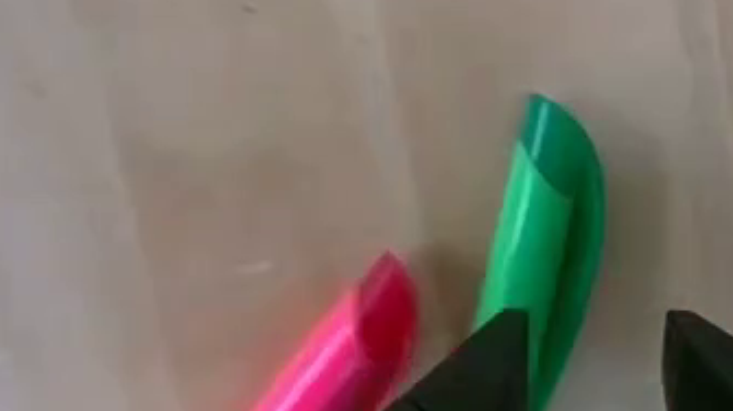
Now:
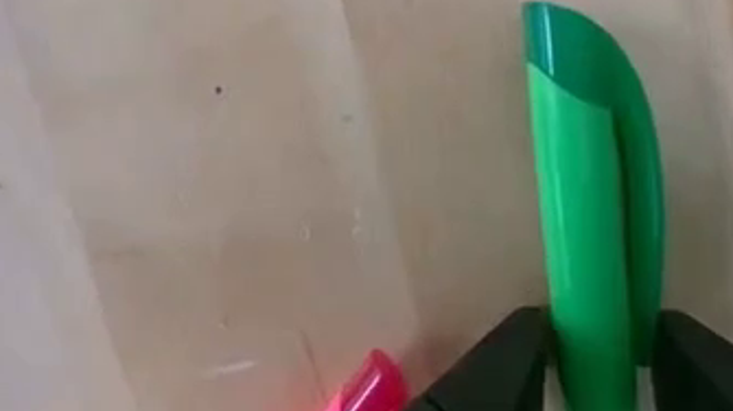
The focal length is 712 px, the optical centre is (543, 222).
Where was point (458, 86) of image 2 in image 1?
[467, 16]
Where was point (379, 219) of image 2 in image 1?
[391, 136]
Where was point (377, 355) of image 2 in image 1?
[387, 256]
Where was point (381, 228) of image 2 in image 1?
[393, 144]
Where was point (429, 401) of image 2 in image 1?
on the gripper
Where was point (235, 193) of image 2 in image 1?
[260, 107]
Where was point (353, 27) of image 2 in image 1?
out of view
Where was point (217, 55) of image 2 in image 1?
out of view
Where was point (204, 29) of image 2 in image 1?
out of view
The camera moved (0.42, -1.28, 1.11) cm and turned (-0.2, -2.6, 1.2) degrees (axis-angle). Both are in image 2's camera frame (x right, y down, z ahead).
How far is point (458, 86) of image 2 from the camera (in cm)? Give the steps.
Same point in image 1: (467, 16)
Lens distortion: small
Without the rotation = (467, 16) rotated by (0.2, 2.6, -1.2) degrees = (495, 15)
Shift in y = 15 - 86 = -71 px
Pixels from centre = 15 - 222 = -207 px
Depth = (focal length * move down - pixels from centre * move ahead) / shift = (712 * (-1.28) - (-207) * 1.11) / (-71) = (-911.36 - (-229.77)) / (-71) = -681.59 / (-71) = 9.6 cm
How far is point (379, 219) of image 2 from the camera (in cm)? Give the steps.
Same point in image 1: (391, 136)
Lens distortion: small
Without the rotation = (391, 136) rotated by (0.2, 2.6, -1.2) degrees = (423, 137)
Shift in y = 137 - 219 = -82 px
Pixels from centre = 137 - 222 = -85 px
Depth = (focal length * move down - pixels from centre * move ahead) / shift = (712 * (-1.28) - (-85) * 1.11) / (-82) = (-911.36 - (-94.35)) / (-82) = -817.01 / (-82) = 10.0 cm
